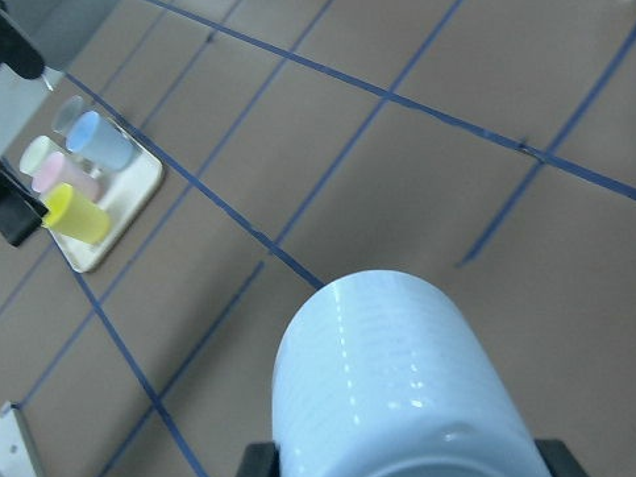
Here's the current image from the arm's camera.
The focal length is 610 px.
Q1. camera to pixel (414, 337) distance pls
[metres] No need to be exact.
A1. roughly 0.15 m

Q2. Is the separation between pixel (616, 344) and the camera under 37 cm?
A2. nope

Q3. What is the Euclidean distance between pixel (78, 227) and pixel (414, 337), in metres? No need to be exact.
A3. roughly 0.92 m

